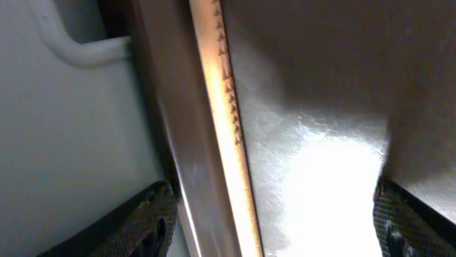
how far should the hand go to the side and up or down to be in front of the serving tray located at [340, 66]
Answer: Right 2 centimeters, then up 4 centimeters
How far does the camera sit from the serving tray located at [340, 66]?
Answer: Approx. 8 centimeters
